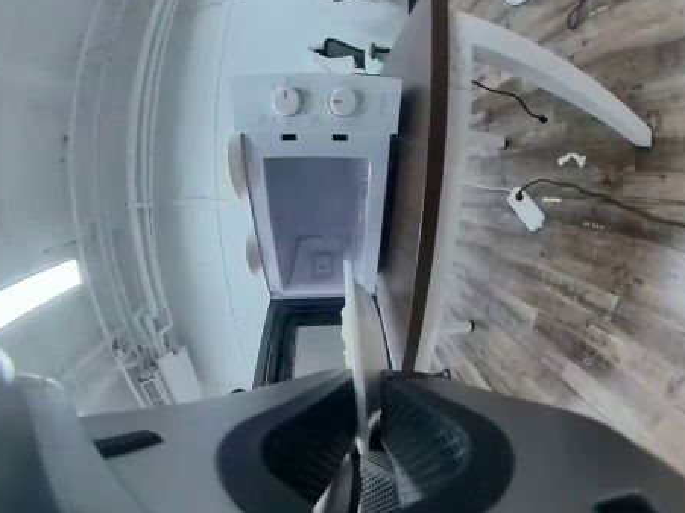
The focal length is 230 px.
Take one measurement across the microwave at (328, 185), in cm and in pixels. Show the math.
Real size ~ 25.4 cm
Endpoints: (233, 183), (387, 187)
Apparent size = sqrt((387 - 233)**2 + (187 - 183)**2) = 154 px
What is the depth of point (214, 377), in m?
2.684
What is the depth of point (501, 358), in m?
1.059
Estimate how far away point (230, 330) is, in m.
2.538
